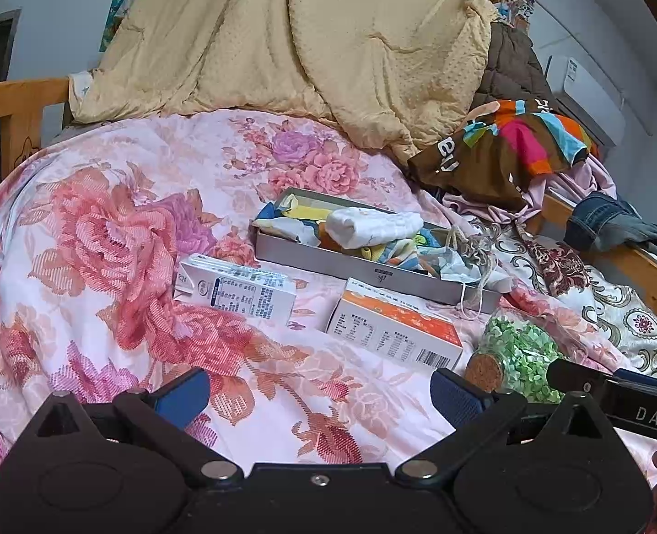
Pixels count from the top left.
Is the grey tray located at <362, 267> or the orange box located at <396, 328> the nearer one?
The orange box is nearer the lens.
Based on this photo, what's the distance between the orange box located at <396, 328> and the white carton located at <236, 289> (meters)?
It's about 0.148 m.
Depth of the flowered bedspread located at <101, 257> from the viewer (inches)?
It's roughly 8.7 in from the lens.
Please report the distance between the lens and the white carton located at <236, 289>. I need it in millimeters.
Close to 298 mm.
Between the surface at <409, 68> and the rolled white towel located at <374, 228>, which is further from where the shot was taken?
The farther one is the surface at <409, 68>.
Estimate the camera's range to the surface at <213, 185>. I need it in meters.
Maybe 0.574 m.
